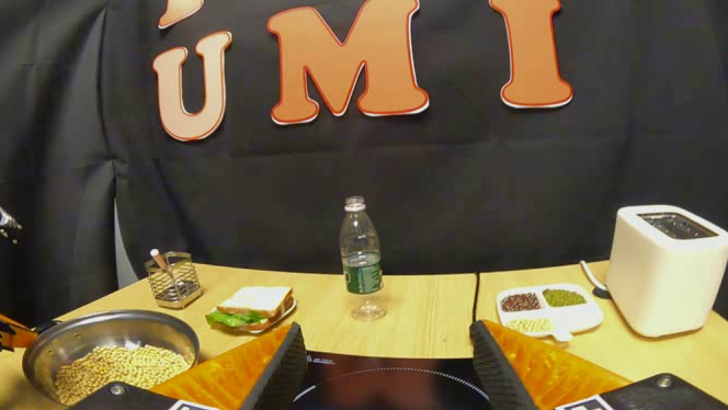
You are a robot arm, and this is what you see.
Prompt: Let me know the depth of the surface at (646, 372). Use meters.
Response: ~0.237 meters

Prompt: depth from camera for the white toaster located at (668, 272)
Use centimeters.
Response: ~25.9 centimeters

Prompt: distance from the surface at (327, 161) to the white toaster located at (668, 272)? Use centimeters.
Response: ~63.0 centimeters

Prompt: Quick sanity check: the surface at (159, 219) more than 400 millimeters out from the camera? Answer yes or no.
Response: Yes

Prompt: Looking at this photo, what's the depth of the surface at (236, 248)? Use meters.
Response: ~0.869 meters

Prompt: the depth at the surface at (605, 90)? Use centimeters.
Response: ~52.4 centimeters

